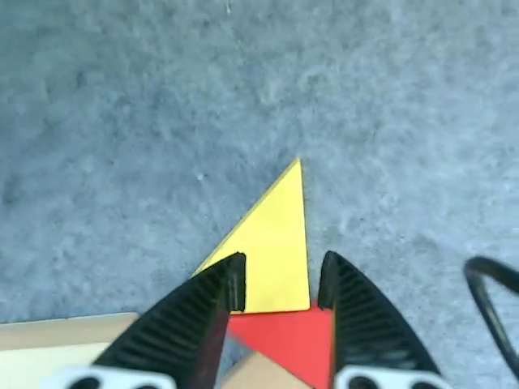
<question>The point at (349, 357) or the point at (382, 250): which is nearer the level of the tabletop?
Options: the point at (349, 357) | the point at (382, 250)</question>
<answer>the point at (382, 250)</answer>
